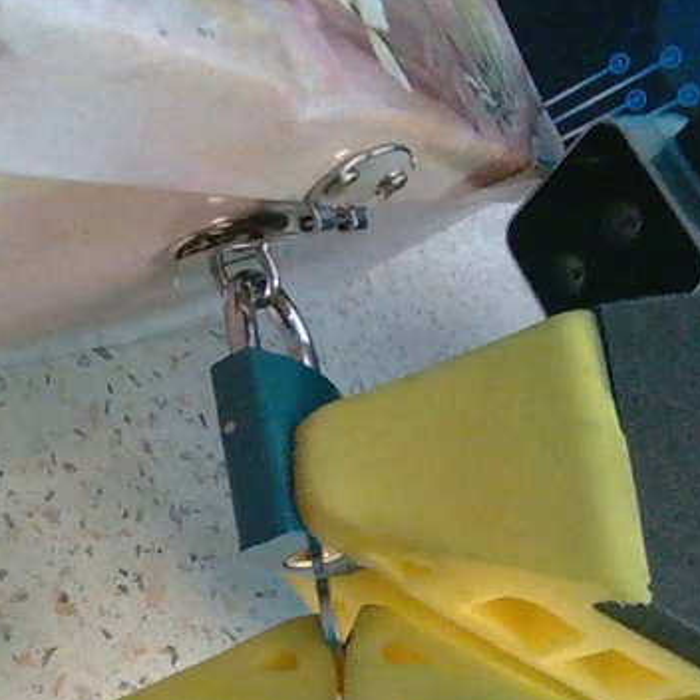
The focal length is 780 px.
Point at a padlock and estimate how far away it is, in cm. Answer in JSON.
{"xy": [269, 392], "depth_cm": 9.5}
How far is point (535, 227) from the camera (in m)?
0.173
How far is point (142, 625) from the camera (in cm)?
14.0
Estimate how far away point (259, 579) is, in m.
0.171
